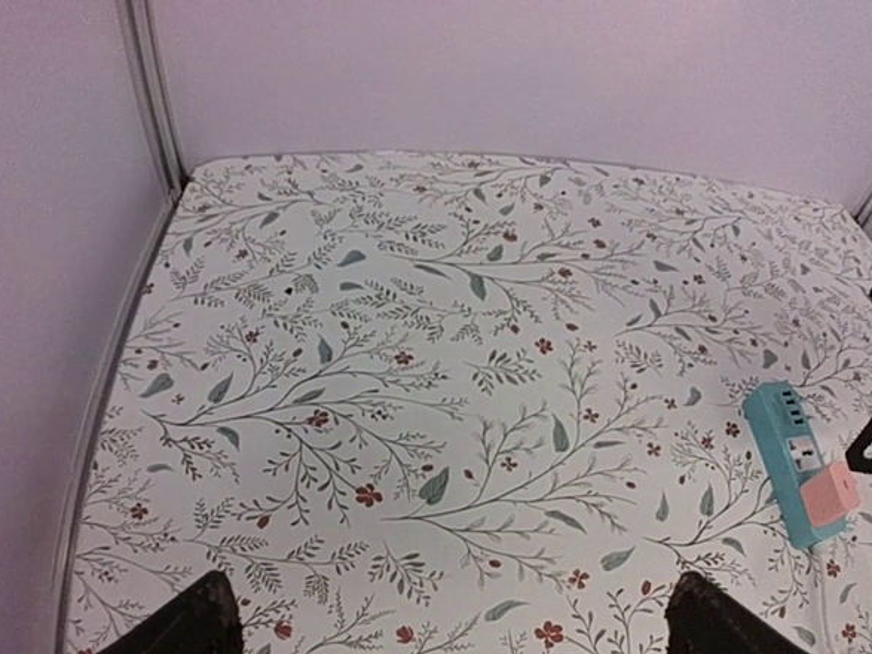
**If you read the photo like a line of Hebrew text, does the teal power strip come before or after the middle?**
before

**Poking the pink plug so it moves toward the image's vertical centre line: right or left side?**
right

